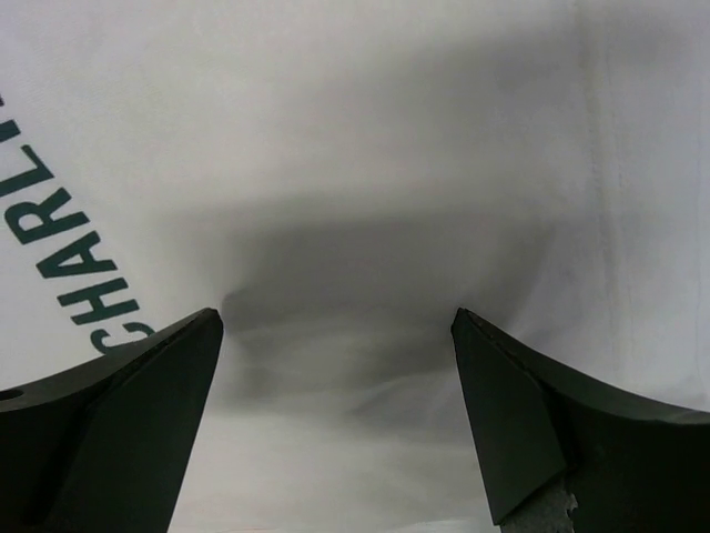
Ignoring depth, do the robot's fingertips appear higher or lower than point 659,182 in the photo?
In the photo, the robot's fingertips appear lower than point 659,182.
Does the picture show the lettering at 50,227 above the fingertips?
Yes.
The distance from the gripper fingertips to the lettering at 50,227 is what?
From the end effector fingertips to the lettering at 50,227 it is 103 millimetres.
